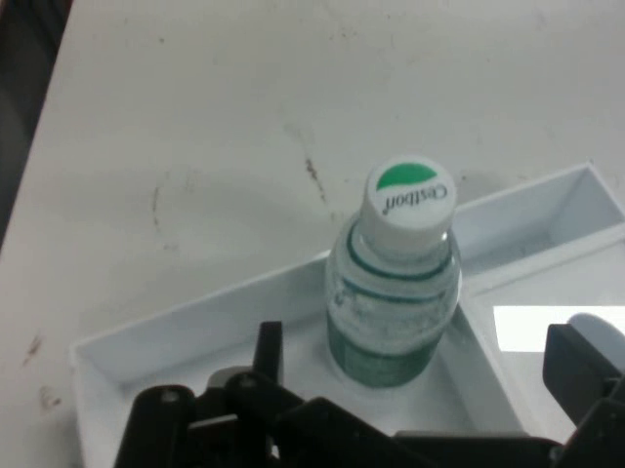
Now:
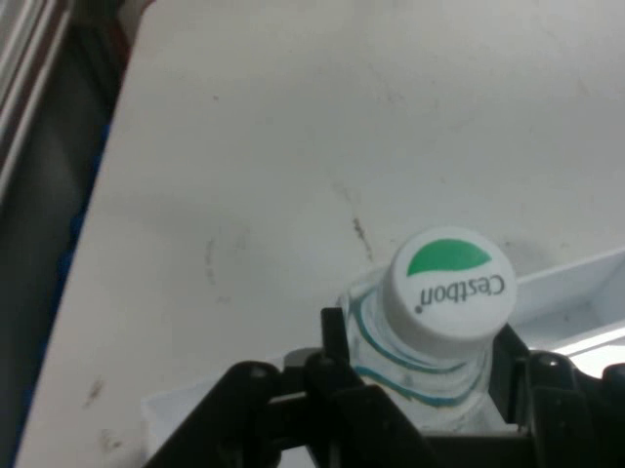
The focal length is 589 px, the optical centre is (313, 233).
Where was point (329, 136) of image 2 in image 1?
[279, 75]
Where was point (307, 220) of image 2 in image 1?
[257, 163]
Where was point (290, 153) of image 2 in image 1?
[238, 95]
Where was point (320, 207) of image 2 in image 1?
[271, 149]
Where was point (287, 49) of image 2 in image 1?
out of view
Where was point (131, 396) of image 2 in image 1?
[73, 349]
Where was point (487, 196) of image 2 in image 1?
[444, 131]
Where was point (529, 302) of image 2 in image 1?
[484, 233]
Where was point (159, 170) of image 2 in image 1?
[99, 117]
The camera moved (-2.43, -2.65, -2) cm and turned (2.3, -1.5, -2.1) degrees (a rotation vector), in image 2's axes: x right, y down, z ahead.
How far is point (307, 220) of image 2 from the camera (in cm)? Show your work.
Same point in image 1: (257, 163)
Lens distortion: small
Without the rotation = (257, 163) rotated by (-2.3, 1.5, 2.1) degrees = (275, 185)
Disparity in y = 185 - 220 = -35 px
Pixels from centre = 185 - 233 = -48 px
Depth = (focal length * move down - pixels from centre * move ahead) / disparity = (589 * (-2.65) - (-48) * (-2)) / (-35) = (-1560.85 - 96) / (-35) = -1656.85 / (-35) = 47.3 cm
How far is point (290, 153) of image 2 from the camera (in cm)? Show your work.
Same point in image 1: (238, 95)
Lens distortion: small
Without the rotation = (238, 95) rotated by (-2.3, 1.5, 2.1) degrees = (259, 118)
Disparity in y = 118 - 153 = -35 px
Pixels from centre = 118 - 233 = -115 px
Depth = (focal length * move down - pixels from centre * move ahead) / disparity = (589 * (-2.65) - (-115) * (-2)) / (-35) = (-1560.85 - 230) / (-35) = -1790.85 / (-35) = 51.2 cm
